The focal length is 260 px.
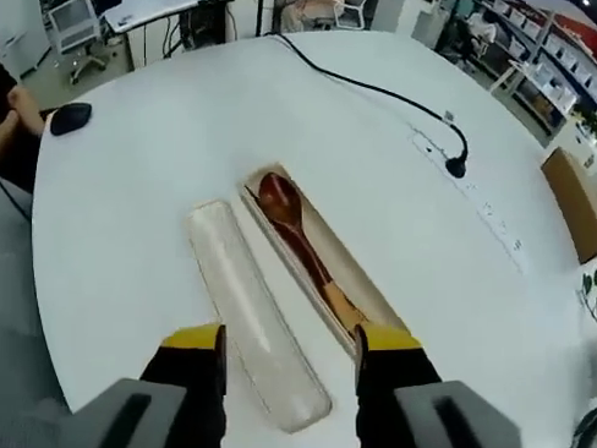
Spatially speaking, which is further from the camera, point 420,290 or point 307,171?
point 307,171

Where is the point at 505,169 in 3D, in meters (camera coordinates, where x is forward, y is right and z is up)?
(0.403, 0.436, 0.106)

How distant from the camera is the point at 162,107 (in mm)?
342

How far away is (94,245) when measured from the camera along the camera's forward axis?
0.723ft

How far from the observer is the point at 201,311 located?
0.212 metres

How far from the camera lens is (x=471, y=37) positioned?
250.3 centimetres

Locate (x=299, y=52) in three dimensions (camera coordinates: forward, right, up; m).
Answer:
(0.474, 0.006, 0.372)

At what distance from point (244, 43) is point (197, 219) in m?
0.481

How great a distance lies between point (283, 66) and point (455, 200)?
1.295ft

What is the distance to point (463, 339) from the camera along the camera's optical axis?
0.749 ft

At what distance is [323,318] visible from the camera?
22.5 centimetres

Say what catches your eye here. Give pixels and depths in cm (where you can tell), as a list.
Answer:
- white table (124, 206): 25.0 cm
- cutlery case (312, 251): 23.6 cm
- wooden spoon (294, 225): 24.7 cm
- clear lid (248, 311)

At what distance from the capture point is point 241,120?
342 millimetres

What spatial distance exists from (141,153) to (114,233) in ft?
0.397

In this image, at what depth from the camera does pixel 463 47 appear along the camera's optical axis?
2.718m

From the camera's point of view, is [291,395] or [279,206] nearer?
[291,395]

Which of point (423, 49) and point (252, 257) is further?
point (423, 49)

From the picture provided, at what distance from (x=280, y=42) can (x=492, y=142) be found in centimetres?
55.1
